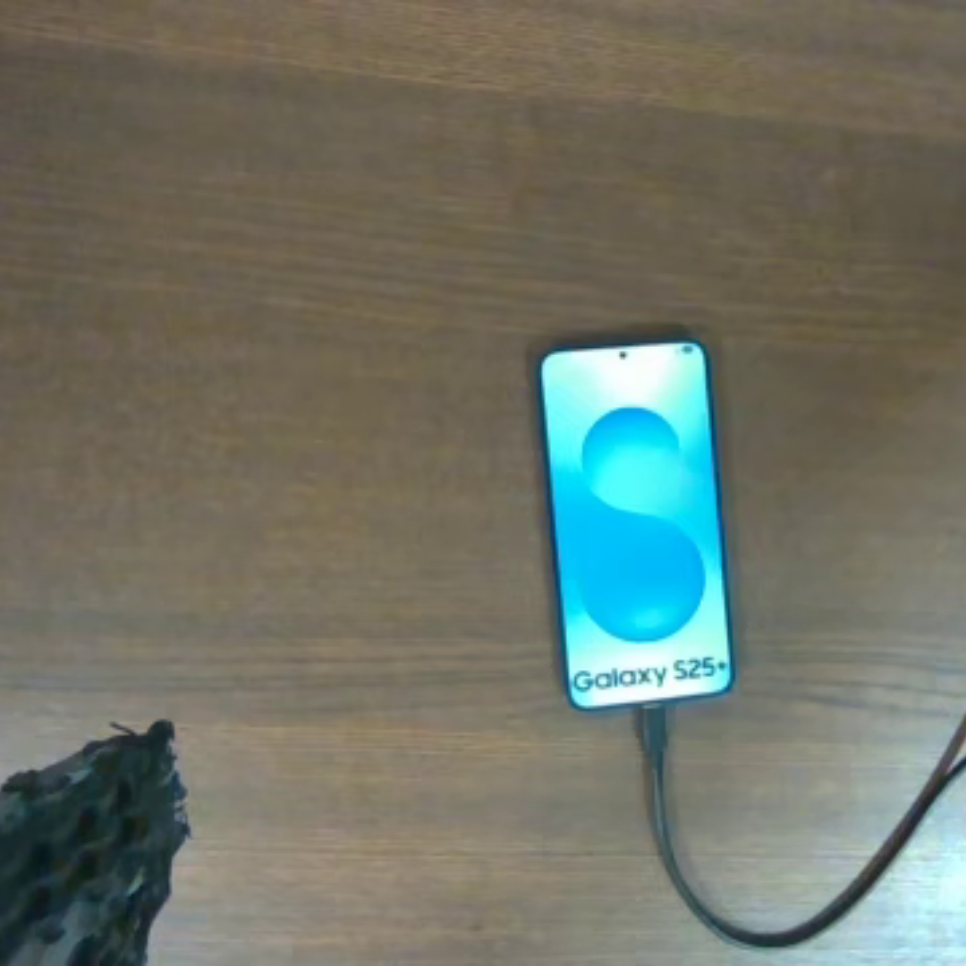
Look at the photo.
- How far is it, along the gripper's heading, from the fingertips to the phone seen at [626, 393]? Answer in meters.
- about 0.289 m
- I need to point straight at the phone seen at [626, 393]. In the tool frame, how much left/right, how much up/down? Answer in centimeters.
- right 1.4 cm, down 6.0 cm
